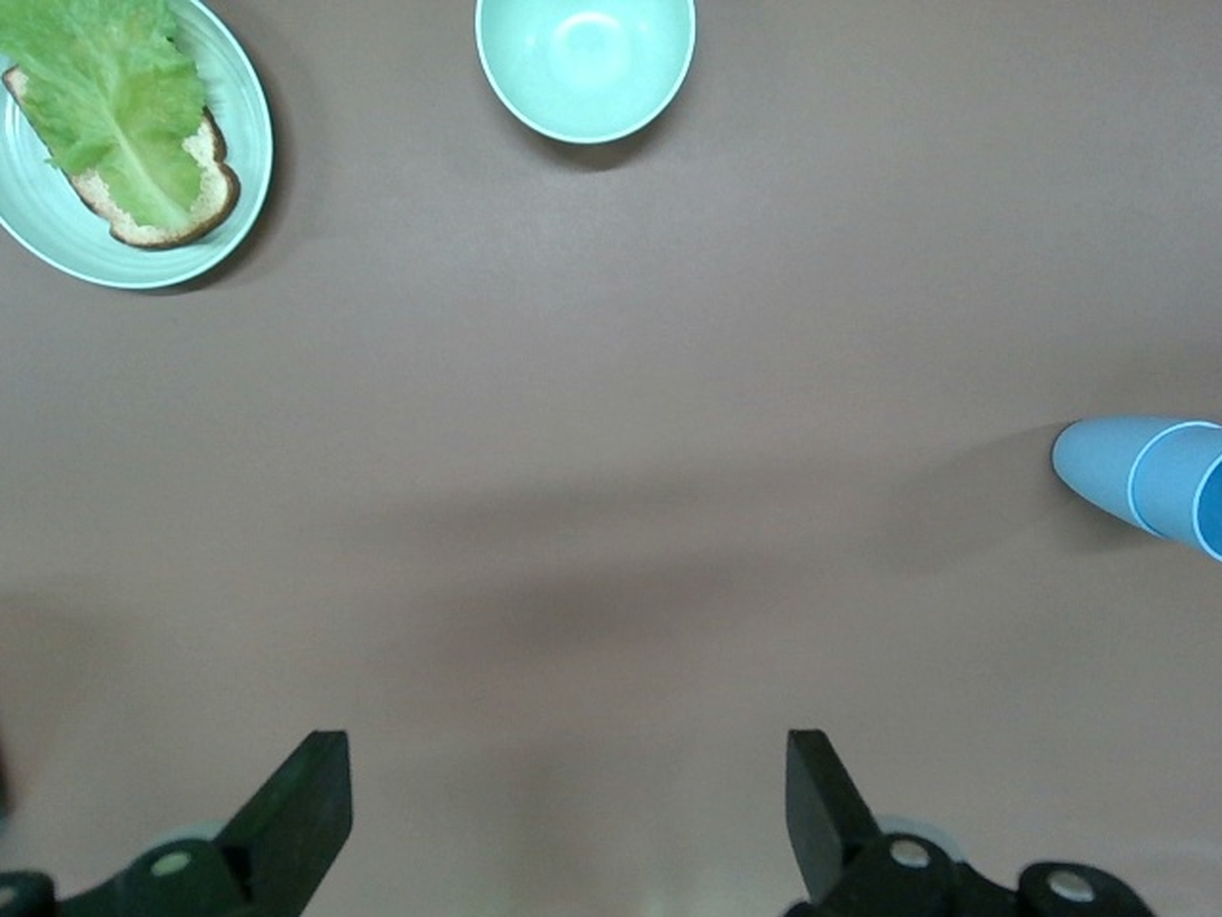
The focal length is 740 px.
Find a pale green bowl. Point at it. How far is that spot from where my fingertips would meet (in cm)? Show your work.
Where the fingertips would meet: at (570, 746), depth ≈ 16.4 cm
Pale green bowl: at (587, 71), depth ≈ 49.9 cm
Forward = object depth - fingertip depth = 49.9 - 16.4 = 33.5 cm
Right of the fingertips ≈ -1.0 cm
Down from the fingertips ≈ -33.0 cm
Total distance = √(forward² + right² + down²) = √(33.5² + (-1.0)² + (-33.0)²) = 47.0 cm
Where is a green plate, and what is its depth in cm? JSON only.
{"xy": [44, 214], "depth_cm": 49.9}
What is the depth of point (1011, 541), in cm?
59.0
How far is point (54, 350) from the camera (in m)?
0.53
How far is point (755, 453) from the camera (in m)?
0.57
